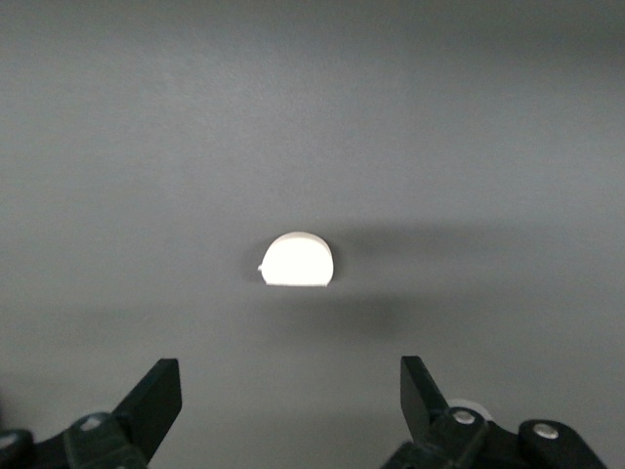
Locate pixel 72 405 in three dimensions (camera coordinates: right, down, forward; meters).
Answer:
(-0.248, 0.171, 0.383)

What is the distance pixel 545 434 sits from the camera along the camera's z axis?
0.095 metres

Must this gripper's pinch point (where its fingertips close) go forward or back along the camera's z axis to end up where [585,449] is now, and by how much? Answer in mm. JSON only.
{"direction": "back", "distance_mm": 73}

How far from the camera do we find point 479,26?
1.070 ft

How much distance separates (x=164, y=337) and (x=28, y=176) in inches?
7.56

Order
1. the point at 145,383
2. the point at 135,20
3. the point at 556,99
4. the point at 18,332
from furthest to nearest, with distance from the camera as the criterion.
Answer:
the point at 18,332 → the point at 556,99 → the point at 135,20 → the point at 145,383

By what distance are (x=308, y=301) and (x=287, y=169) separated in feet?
0.420

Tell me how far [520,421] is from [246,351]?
0.301m

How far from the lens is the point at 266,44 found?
1.064 feet

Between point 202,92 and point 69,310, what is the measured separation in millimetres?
244

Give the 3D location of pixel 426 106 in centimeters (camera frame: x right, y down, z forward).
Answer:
(9.9, -11.8, 33.8)

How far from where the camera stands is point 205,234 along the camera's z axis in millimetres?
354

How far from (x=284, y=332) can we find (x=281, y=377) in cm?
4.9

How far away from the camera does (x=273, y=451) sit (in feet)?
1.315

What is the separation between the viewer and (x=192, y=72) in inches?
12.86

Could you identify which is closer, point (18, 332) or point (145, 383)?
point (145, 383)

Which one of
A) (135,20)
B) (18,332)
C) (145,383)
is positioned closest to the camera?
(145,383)

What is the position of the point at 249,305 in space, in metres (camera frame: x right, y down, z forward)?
(-0.064, 0.065, 0.369)

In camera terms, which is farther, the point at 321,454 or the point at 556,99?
the point at 321,454

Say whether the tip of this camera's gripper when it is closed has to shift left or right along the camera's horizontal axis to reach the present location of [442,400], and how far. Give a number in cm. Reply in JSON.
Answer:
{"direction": "right", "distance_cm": 5.0}

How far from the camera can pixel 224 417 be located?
0.391m

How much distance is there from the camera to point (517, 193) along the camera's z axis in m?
0.355

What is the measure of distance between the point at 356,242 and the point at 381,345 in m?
0.109

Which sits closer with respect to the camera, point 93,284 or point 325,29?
point 325,29

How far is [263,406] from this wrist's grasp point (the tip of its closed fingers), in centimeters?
25.6

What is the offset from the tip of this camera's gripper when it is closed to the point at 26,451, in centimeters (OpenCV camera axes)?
(-6.4, -0.7, -6.7)

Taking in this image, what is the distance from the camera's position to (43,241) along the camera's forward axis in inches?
13.80
